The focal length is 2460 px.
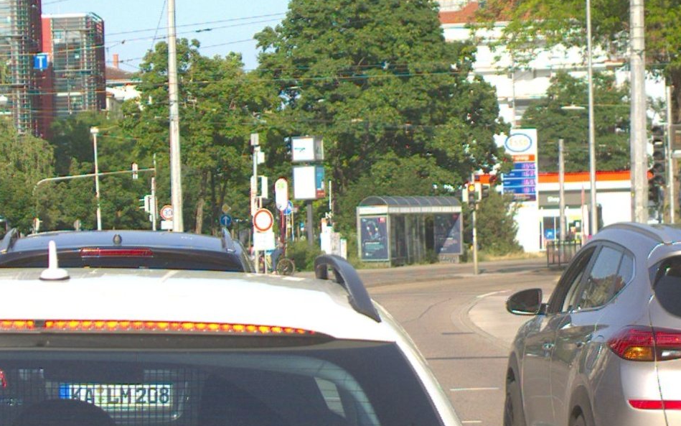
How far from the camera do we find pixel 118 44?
179ft

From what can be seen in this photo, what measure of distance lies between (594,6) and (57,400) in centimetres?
6603

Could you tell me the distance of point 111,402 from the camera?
144 inches

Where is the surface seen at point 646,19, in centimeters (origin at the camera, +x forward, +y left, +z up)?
(7208, -885, 554)

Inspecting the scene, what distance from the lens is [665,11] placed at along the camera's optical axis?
72144 millimetres

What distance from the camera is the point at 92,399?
3.54m

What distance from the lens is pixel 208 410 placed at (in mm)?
3668

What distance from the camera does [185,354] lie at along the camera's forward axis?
3.72 m

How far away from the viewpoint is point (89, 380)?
364cm

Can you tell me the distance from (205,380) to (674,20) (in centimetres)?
6616

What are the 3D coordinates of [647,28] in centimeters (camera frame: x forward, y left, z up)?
(7527, -929, 554)

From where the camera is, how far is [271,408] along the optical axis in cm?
356

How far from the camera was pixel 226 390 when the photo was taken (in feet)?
12.1

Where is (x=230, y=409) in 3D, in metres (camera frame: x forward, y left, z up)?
(3.59, 0.16, -0.29)
